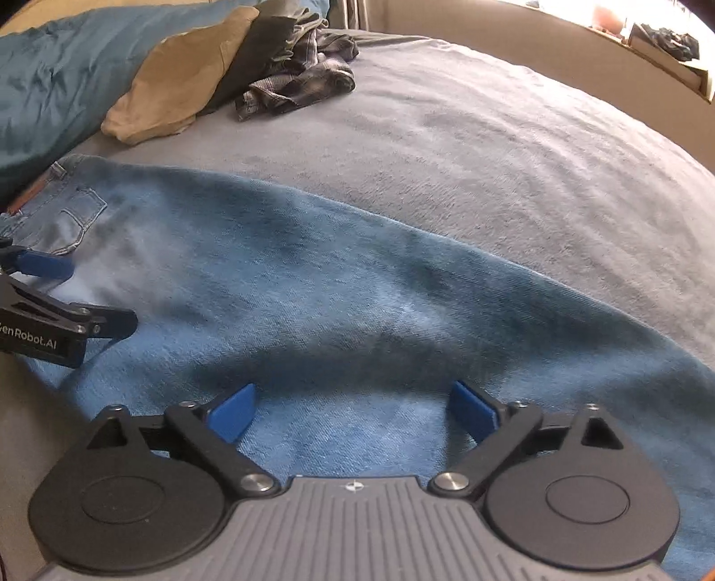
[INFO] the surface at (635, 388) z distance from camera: 12.3 centimetres
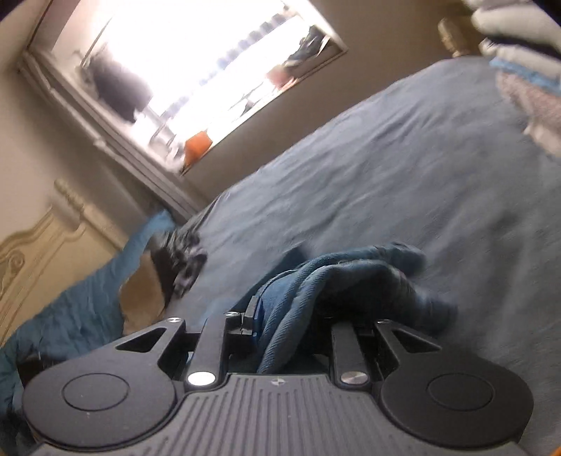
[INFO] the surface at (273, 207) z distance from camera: 68.7 centimetres
